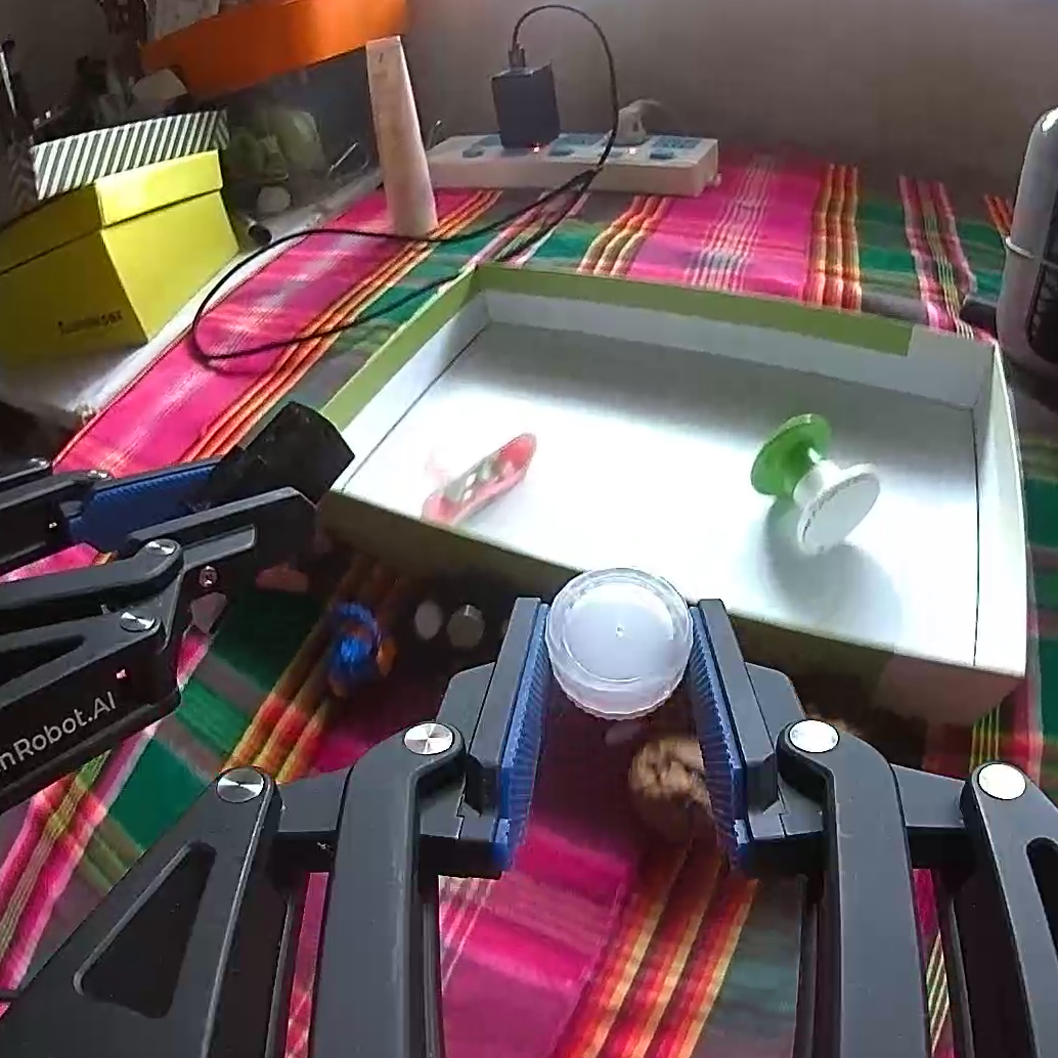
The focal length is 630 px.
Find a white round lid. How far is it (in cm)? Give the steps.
Pixel: (618, 625)
Endpoints: (618, 569), (618, 718)
Span in pixels = 718 − 569 = 149 px
Physical span ≈ 2.8 cm
Distance = focal length × physical span ÷ span in pixels = 630 × 2.8 ÷ 149 = 11.8 cm
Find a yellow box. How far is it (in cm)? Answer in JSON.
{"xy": [113, 283], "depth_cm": 33.1}
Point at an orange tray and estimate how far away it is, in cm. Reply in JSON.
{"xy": [260, 39], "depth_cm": 39.2}
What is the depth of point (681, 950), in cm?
11.9
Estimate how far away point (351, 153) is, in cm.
54.8
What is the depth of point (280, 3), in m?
0.37
